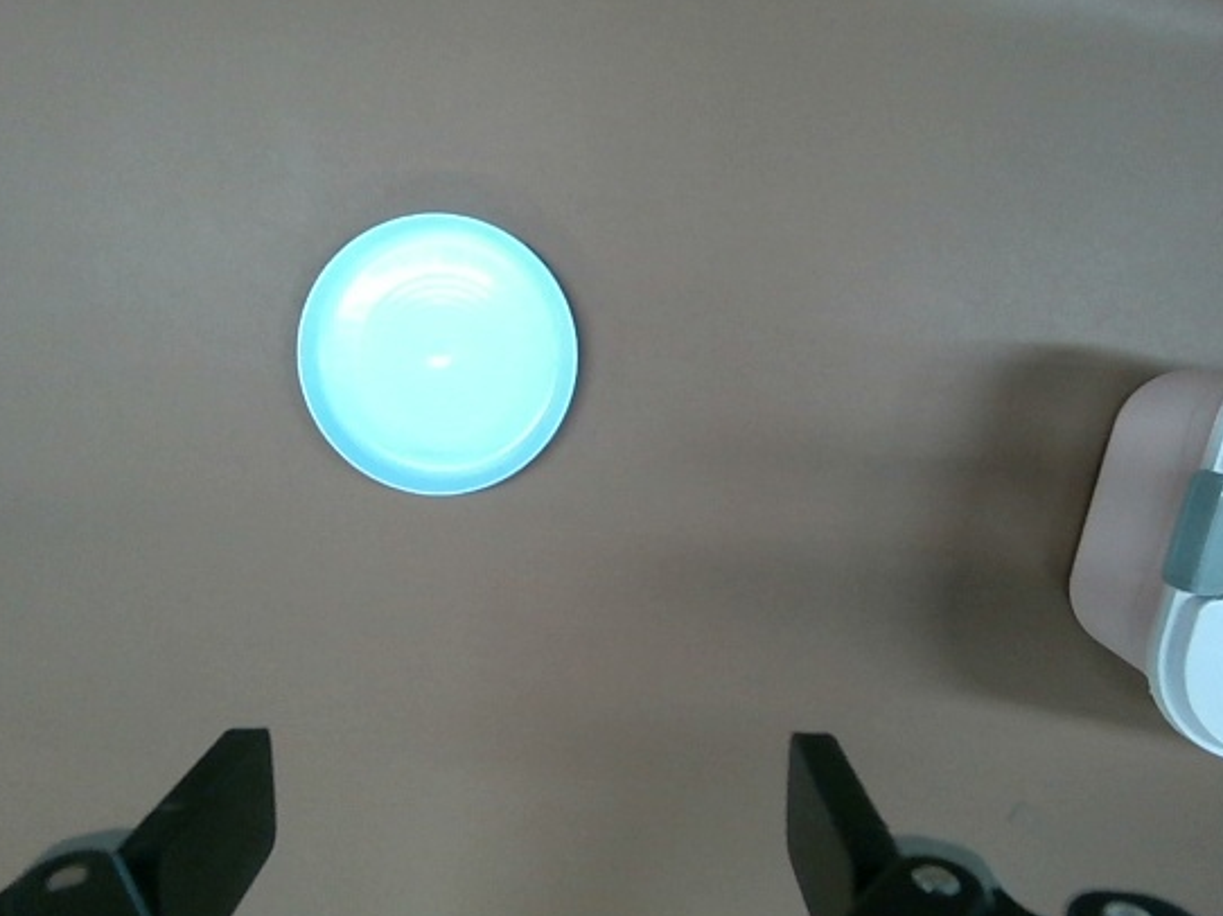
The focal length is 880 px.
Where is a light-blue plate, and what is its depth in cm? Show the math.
Location: (434, 335)
Endpoints: (437, 215), (437, 495)
Apparent size = 495 - 215 = 280 px
True size ≈ 18.5 cm
Depth = focal length × true size / apparent size = 880 × 18.5 / 280 = 58.1 cm
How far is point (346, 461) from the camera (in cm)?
60.5
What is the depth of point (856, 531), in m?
0.612
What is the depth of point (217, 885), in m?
0.130
